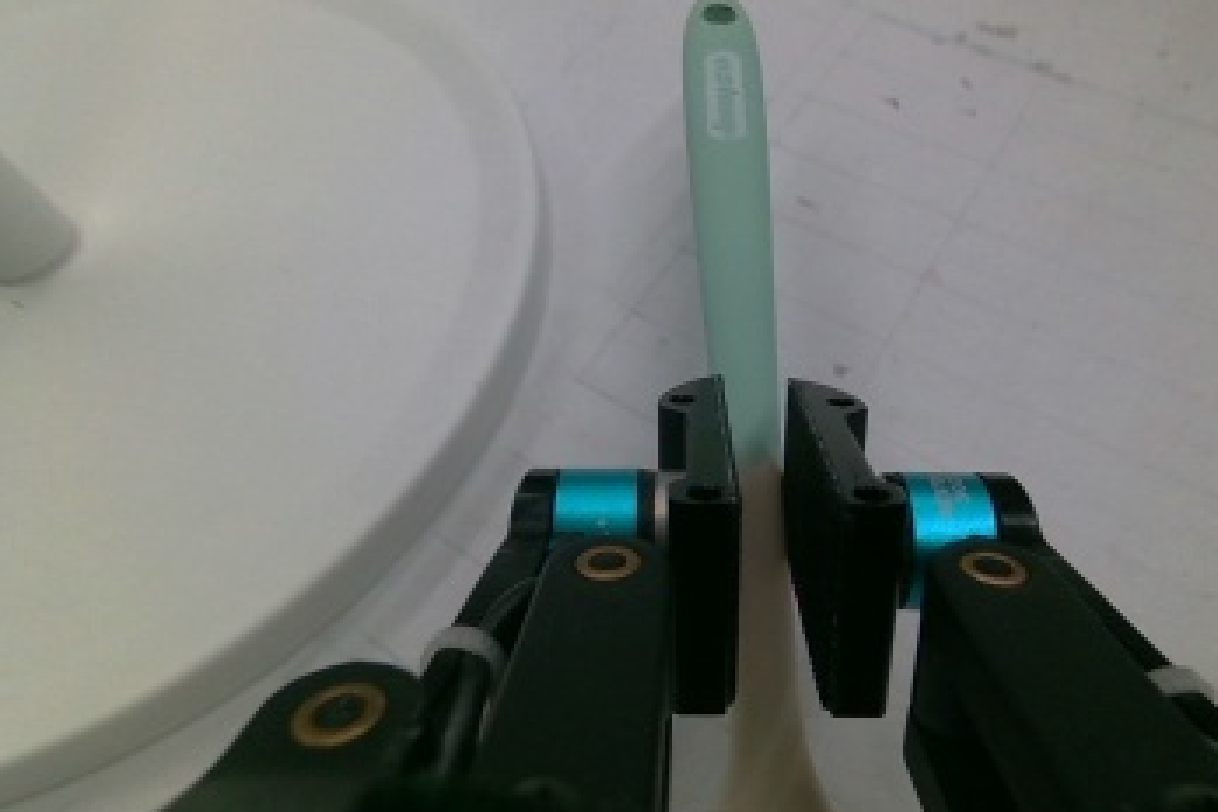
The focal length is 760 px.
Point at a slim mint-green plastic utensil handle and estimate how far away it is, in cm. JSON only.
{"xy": [722, 54], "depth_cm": 14.2}
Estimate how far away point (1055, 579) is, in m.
0.068
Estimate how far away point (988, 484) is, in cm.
8.2
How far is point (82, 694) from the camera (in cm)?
11.0
